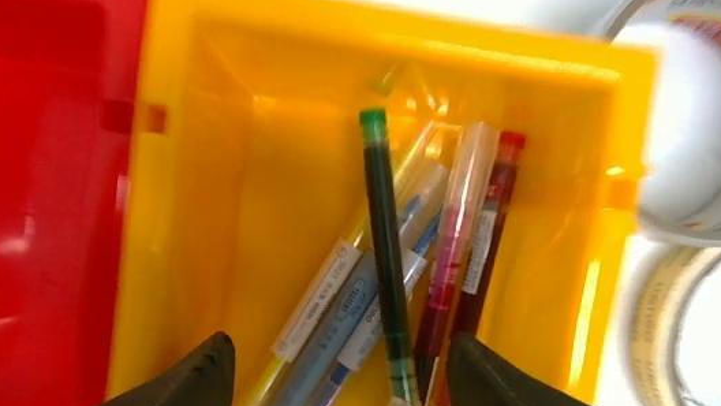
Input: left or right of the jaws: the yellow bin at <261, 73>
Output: Left.
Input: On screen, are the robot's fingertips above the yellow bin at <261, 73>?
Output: No.
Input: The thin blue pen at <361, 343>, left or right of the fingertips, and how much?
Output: 0.7 centimeters right.
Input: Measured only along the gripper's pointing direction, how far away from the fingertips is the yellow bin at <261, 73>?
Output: 6.2 centimeters.
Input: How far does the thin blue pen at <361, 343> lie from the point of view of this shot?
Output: 19.5 centimeters.
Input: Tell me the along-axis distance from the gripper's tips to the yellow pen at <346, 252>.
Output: 5.0 centimeters.
